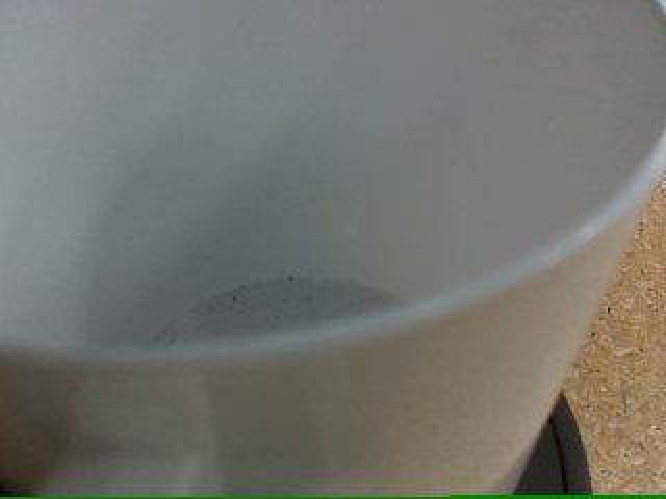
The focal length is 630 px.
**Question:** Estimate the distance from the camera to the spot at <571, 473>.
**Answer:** 11.8 centimetres.

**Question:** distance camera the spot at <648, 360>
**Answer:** 17.1 centimetres.

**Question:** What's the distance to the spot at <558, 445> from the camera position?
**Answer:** 12.2 centimetres.

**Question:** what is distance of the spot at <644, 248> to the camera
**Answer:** 20.3 centimetres.

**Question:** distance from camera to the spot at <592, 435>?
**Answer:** 15.5 centimetres.

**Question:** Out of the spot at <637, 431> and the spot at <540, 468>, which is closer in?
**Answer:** The spot at <540, 468>.

